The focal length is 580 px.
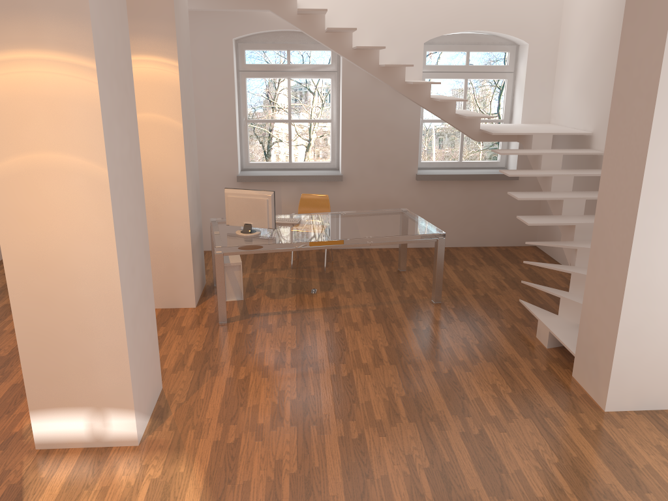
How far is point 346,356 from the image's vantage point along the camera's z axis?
4810 mm

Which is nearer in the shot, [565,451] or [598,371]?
[565,451]

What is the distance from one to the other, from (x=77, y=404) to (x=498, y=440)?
264 cm

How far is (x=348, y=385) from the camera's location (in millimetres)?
4361

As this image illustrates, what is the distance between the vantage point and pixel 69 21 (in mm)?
2906

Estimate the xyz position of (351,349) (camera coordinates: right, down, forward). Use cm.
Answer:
(15, 85, 492)

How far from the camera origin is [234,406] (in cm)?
408

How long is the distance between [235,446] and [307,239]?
7.50 ft

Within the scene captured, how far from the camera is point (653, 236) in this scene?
3.68 metres

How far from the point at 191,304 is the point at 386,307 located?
76.7 inches

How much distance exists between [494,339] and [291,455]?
234 centimetres

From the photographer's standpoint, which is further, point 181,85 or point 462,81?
point 462,81

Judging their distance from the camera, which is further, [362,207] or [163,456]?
[362,207]

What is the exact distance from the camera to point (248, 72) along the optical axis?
23.9ft

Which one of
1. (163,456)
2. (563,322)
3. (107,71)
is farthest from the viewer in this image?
(563,322)

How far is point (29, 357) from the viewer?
11.3ft

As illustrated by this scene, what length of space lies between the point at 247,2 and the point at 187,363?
383 cm

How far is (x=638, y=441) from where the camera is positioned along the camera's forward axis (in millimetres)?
3727

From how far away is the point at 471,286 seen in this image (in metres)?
6.40

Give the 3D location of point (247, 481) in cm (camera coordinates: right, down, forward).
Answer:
(-50, 133, 335)

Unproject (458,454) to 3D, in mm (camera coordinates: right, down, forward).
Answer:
(771, 1265, 3589)

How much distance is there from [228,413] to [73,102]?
223cm

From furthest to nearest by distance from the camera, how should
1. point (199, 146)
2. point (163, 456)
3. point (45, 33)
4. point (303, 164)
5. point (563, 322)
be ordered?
point (303, 164), point (199, 146), point (563, 322), point (163, 456), point (45, 33)
